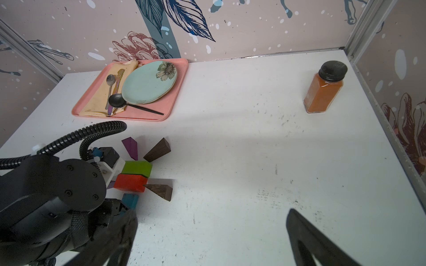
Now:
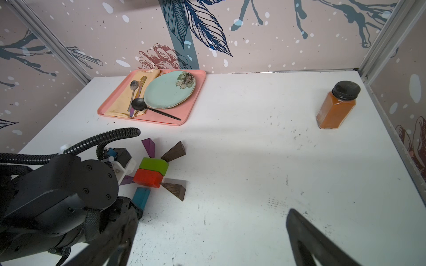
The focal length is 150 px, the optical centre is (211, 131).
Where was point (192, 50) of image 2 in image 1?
[170, 36]
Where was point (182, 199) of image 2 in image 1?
[168, 200]
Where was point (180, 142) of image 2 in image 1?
[163, 139]
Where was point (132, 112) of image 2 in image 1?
[111, 110]
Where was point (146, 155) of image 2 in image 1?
[127, 157]
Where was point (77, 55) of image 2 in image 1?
[42, 50]
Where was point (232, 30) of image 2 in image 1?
[212, 11]
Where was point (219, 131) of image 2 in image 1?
[205, 124]
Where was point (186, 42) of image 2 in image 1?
[163, 28]
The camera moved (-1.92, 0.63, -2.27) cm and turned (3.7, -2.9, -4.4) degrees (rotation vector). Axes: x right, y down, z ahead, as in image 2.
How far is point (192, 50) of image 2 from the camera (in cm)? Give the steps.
Same point in image 1: (170, 36)
Lens distortion: small, but non-square pixels can throw off triangulation
Estimated depth ≈ 57.7 cm
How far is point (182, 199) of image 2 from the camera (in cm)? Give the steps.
Same point in image 1: (168, 200)
Lens distortion: small, but non-square pixels can throw off triangulation
Estimated depth ≈ 33.2 cm
